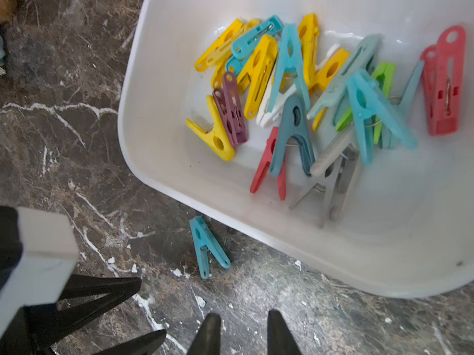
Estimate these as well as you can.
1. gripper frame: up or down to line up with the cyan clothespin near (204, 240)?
down
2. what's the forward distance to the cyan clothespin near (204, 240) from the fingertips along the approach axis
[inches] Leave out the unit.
4.3
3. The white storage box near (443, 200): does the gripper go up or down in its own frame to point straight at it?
up
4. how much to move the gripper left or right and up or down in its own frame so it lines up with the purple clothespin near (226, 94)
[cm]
left by 1.5; up by 7.6
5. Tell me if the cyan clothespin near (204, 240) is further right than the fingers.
no
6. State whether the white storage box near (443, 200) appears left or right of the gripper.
right
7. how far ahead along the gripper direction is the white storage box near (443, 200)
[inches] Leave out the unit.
2.6
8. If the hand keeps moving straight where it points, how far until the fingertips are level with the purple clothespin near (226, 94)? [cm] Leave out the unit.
14.1
